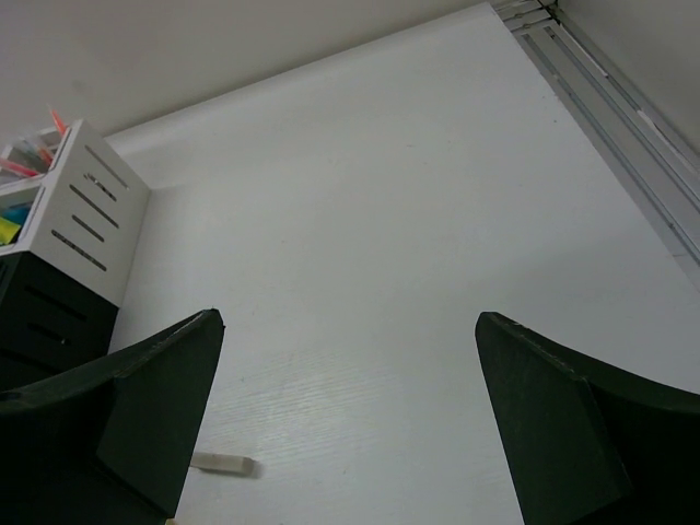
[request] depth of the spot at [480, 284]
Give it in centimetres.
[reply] around 39.5 cm
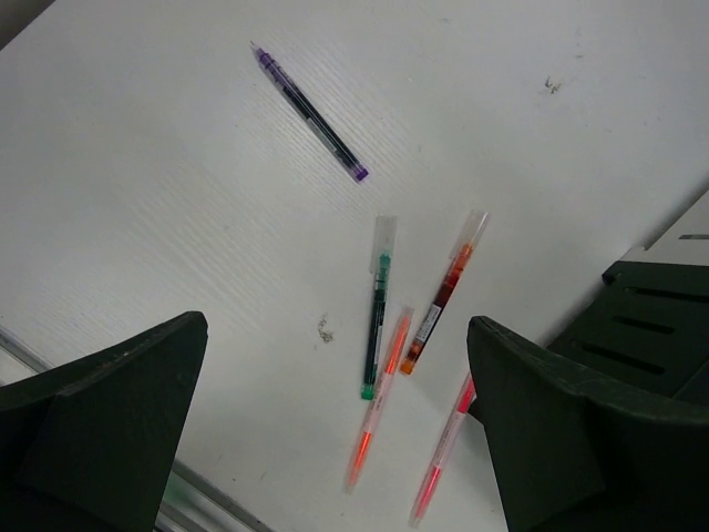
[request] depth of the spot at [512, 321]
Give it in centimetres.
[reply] around 36.0 cm
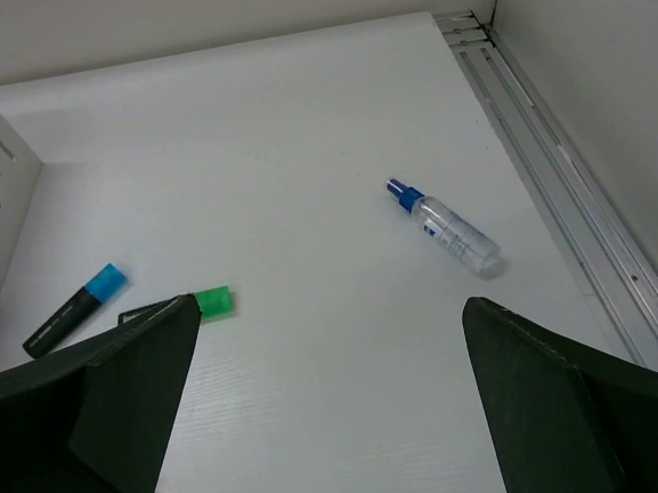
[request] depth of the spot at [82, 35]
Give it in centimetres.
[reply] around 58.4 cm
